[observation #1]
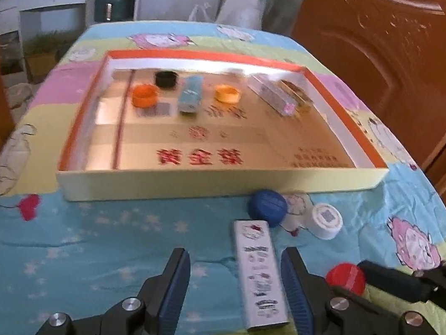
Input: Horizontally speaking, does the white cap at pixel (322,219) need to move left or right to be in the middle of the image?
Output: Left.
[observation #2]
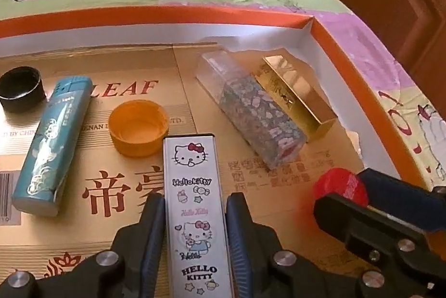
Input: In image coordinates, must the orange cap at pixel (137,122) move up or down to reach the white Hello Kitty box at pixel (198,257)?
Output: Down.
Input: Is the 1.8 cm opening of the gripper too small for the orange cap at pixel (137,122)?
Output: Yep.
